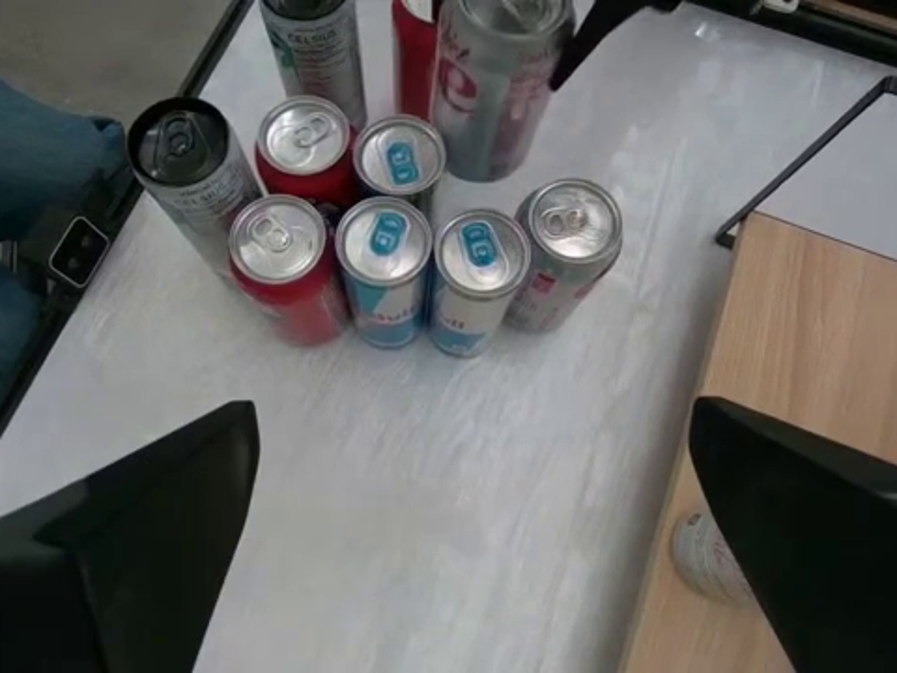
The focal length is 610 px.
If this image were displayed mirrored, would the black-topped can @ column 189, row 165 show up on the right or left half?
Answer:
right
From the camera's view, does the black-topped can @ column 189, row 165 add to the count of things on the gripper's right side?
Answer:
no
